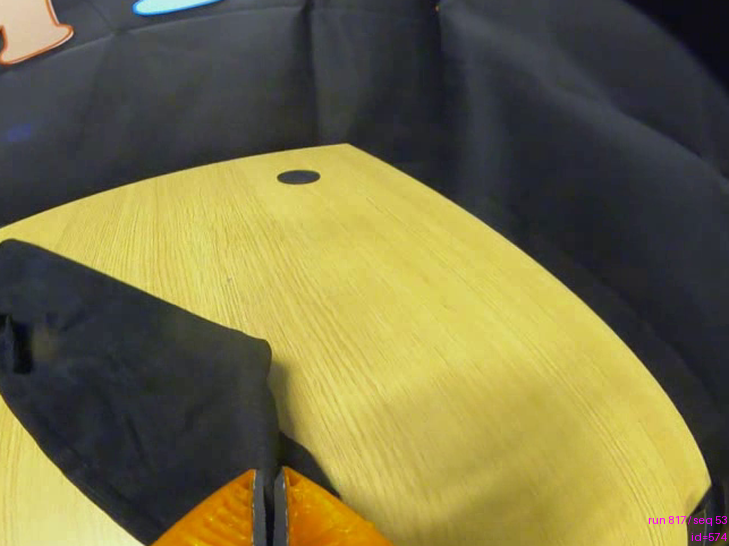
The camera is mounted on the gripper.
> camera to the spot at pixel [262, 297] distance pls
~26.8 centimetres
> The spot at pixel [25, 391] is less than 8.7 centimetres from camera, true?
no
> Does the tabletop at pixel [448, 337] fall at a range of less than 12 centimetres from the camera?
no
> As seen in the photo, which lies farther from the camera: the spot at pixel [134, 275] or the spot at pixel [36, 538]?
the spot at pixel [134, 275]
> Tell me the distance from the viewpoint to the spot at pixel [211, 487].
~13.4 centimetres
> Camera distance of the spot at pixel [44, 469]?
~11.9 centimetres
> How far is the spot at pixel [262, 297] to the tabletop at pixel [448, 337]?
~13.7 centimetres
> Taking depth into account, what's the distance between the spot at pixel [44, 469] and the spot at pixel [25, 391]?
~6.8 centimetres
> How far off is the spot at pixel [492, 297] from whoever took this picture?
~29.4 centimetres
